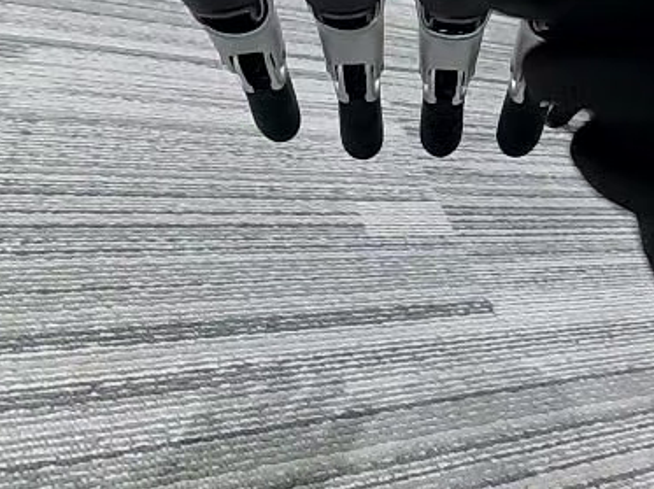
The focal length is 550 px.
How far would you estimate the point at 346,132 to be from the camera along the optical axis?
184mm

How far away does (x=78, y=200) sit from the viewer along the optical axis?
13.30 inches

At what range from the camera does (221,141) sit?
0.413 m

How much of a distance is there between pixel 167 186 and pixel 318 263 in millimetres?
109

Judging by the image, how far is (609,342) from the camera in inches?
13.52

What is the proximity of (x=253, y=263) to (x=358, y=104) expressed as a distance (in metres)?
0.175

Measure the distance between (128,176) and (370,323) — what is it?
0.589 ft

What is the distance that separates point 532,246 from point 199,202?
0.243m

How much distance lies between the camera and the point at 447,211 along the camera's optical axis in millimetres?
414

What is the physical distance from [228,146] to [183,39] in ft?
0.500

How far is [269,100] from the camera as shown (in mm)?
160

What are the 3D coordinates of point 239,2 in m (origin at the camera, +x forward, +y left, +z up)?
(0.115, 0.017, 0.049)

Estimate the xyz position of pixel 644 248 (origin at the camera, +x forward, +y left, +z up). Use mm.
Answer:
(66, -41, 0)

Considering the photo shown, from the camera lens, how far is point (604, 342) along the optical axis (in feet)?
1.122

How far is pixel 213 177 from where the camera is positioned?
0.380 meters

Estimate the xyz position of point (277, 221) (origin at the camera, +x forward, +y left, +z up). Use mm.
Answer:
(362, 31, 15)

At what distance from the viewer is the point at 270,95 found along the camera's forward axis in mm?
158

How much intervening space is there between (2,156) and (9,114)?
4.5 cm
